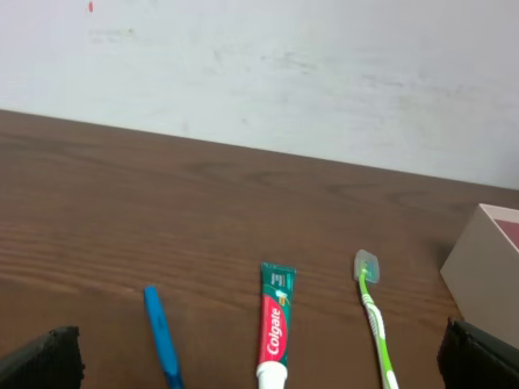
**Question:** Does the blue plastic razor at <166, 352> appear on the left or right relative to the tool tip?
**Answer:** Left

